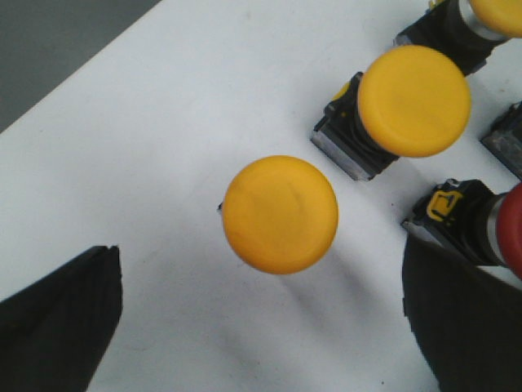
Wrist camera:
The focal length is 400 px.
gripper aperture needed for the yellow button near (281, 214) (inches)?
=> around 1.5 inches
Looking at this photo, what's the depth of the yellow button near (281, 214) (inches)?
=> around 5.0 inches
